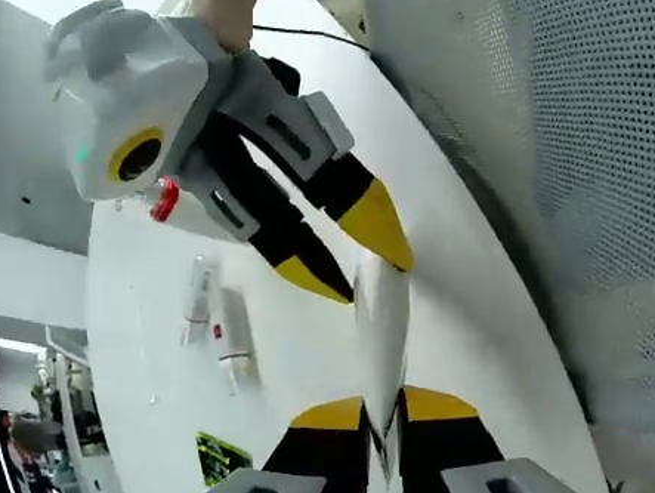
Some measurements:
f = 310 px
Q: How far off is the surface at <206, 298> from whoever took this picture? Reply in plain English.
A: By my estimate, the surface at <206, 298> is 37.3 centimetres from the camera.
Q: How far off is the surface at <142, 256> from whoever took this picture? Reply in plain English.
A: By my estimate, the surface at <142, 256> is 56.3 centimetres from the camera.
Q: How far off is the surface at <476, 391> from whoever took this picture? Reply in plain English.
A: By my estimate, the surface at <476, 391> is 18.9 centimetres from the camera.
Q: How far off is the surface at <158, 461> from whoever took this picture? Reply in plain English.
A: By my estimate, the surface at <158, 461> is 44.3 centimetres from the camera.
